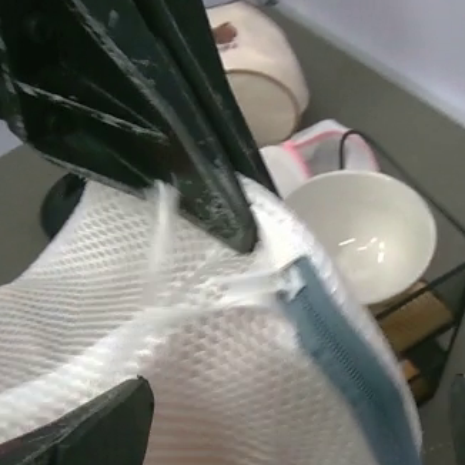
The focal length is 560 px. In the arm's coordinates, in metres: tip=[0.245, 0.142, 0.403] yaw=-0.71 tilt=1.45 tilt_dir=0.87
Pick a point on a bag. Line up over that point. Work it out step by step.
Bag: at (214, 440)
Where the gripper would land: (300, 395)
Offset right in the picture ≈ -0.023 m
Offset up in the picture ≈ -0.010 m
Picture right, in the arm's axes = (cos(yaw), sin(yaw)) = (cos(-0.71), sin(-0.71)) = (0.758, -0.652)
Picture up, in the arm's axes = (-sin(yaw), cos(yaw)) = (0.652, 0.758)
Move = offset right × picture right + offset up × picture up = -0.023 × (0.758, -0.652) + (-0.010) × (0.652, 0.758) = (-0.024, 0.007) m
Target = tip + move = (0.245, 0.142) + (-0.024, 0.007) = (0.221, 0.149) m
Distance to move = √((-0.024)² + 0.007²) = 0.025 m
Lined up before the move (within 0.02 m)? 0.025 ≥ 0.02, so no
